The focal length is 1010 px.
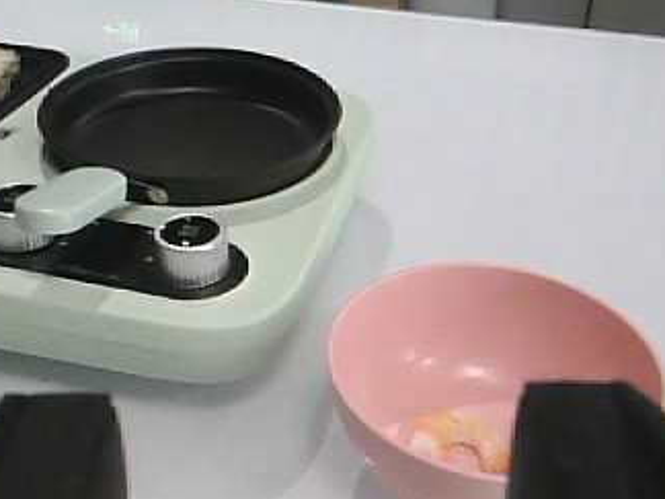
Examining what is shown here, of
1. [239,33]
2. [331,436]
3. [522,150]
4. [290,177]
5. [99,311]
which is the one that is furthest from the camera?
[239,33]

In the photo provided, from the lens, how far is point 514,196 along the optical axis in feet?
2.078

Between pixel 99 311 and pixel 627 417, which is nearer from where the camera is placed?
pixel 627 417

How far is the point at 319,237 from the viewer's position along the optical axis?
0.474m

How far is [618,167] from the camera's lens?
671 mm

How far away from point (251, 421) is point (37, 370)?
0.344 feet

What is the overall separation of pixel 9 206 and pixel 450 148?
12.98 inches

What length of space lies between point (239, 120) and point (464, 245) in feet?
0.488

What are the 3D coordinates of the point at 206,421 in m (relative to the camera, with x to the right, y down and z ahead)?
(-0.056, 0.076, 0.451)

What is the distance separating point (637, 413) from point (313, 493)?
0.334m

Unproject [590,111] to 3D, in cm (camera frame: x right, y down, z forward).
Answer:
(18.8, -10.1, 74.2)

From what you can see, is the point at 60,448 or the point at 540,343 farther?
the point at 540,343

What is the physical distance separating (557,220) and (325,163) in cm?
16.5

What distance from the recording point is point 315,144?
507 mm

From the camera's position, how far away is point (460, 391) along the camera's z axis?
453 millimetres

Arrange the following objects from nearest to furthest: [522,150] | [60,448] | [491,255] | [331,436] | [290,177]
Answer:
[60,448] → [331,436] → [290,177] → [491,255] → [522,150]

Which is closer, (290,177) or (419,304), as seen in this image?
(419,304)

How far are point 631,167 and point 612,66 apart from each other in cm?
17.2

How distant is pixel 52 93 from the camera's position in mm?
550

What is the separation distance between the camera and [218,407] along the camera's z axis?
0.459 metres

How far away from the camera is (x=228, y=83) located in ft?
1.981

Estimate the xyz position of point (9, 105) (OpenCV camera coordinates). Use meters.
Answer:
(-0.189, -0.084, 0.581)

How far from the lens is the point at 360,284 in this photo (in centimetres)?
54.4
